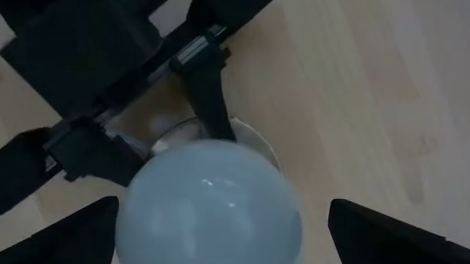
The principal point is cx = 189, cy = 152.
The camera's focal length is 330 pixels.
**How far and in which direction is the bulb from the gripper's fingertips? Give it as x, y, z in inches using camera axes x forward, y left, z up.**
[-0.6, 0.2, -0.1]

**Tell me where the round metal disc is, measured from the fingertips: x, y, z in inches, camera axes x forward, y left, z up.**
[5.2, 0.5, 1.3]

